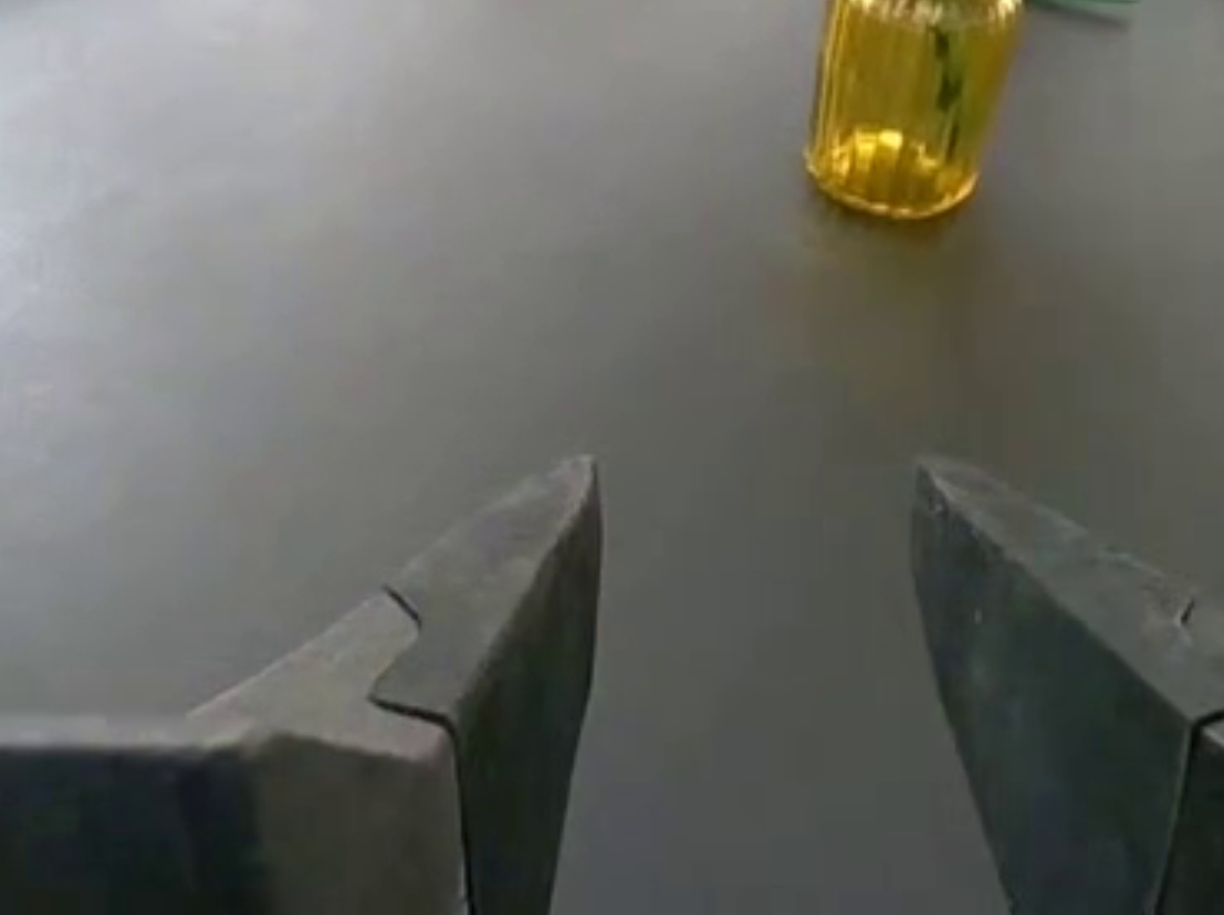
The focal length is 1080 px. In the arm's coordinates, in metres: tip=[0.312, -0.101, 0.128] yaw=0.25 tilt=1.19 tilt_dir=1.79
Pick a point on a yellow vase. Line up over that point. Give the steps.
Yellow vase: at (917, 64)
Where the gripper would land: below the picture
Error right in the picture ≈ 0.071 m
Error up in the picture ≈ 0.234 m
Picture right, in the arm's axes = (cos(yaw), sin(yaw)) = (cos(0.25), sin(0.25)) = (0.969, 0.247)
Picture up, in the arm's axes = (-sin(yaw), cos(yaw)) = (-0.247, 0.969)
Move = error right × picture right + error up × picture up = 0.071 × (0.969, 0.247) + 0.234 × (-0.247, 0.969) = (0.011, 0.244) m
New position = tip + move = (0.312, -0.101) + (0.011, 0.244) = (0.323, 0.143) m
Distance to move = √(0.011² + 0.244²) = 0.244 m
Lined up before moving (within 0.02 m)? 0.244 ≥ 0.02, so no
